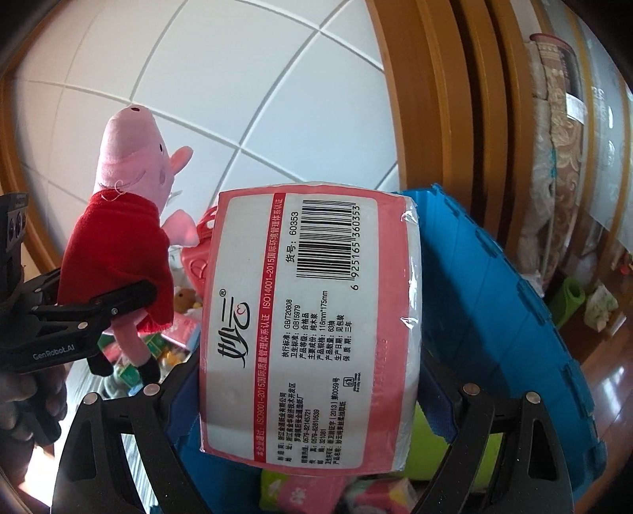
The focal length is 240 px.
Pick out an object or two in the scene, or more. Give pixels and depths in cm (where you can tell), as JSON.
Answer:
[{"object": "blue bin", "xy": [506, 300]}, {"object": "pink tissue pack", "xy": [308, 328], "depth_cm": 8.6}]

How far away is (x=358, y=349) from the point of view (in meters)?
0.08

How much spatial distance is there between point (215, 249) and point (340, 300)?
0.06m

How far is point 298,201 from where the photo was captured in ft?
0.32

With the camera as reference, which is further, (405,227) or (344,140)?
(344,140)

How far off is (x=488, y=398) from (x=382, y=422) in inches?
1.64

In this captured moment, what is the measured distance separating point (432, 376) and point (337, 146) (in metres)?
0.54

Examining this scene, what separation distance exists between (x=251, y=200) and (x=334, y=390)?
0.271 ft

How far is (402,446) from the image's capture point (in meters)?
0.07

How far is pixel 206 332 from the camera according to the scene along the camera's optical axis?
0.09 metres

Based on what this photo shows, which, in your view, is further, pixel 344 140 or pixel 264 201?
pixel 344 140

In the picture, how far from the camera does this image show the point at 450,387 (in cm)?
7.0

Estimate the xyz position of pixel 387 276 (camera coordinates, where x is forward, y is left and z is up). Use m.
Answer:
(0.088, -0.028, -0.004)

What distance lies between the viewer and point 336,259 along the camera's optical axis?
0.09 m

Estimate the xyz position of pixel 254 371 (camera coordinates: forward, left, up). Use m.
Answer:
(0.083, 0.022, -0.040)

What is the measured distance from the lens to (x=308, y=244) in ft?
0.30

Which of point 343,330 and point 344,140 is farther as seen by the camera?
point 344,140

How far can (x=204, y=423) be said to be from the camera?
80 mm
